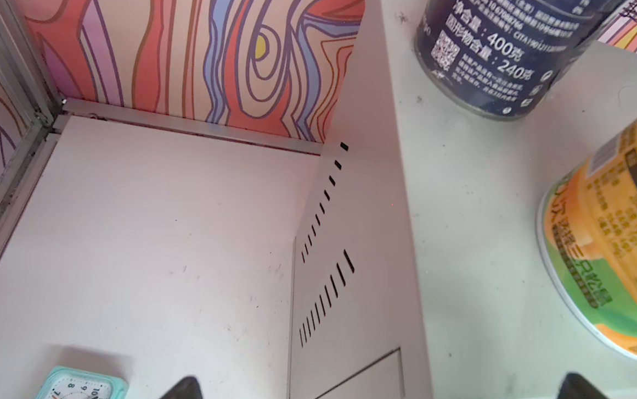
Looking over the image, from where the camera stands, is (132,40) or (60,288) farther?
(132,40)

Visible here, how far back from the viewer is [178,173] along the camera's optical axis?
20.62 inches

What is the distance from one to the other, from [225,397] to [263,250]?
0.16 m

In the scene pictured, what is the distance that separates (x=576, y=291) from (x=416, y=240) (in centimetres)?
6.0

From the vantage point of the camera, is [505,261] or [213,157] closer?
[505,261]

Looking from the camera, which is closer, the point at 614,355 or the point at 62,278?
the point at 614,355

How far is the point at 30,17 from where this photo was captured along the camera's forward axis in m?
0.48

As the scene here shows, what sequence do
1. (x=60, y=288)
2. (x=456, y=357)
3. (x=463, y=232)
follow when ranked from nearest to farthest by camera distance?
(x=456, y=357), (x=463, y=232), (x=60, y=288)

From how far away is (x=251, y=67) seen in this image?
0.51m

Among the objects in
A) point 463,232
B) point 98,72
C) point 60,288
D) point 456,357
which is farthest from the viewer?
point 98,72

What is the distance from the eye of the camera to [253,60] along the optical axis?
50.1 centimetres

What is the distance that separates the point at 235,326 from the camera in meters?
0.44

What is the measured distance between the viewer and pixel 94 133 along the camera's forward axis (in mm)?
528

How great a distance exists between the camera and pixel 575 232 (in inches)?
4.59

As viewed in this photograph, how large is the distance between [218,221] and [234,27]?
0.740 feet

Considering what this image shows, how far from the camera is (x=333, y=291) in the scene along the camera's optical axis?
24.1cm

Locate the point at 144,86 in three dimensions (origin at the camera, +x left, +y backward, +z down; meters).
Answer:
(0.231, -0.546, -0.145)

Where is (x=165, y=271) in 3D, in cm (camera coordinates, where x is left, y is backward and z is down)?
(17.0, -46.1, 7.6)

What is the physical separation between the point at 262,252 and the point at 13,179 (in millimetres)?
307

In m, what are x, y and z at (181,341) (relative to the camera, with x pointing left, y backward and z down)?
(0.140, -0.427, 0.140)

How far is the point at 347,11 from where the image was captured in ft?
1.44

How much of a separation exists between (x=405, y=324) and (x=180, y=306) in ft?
1.22

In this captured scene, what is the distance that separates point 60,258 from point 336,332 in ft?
1.19
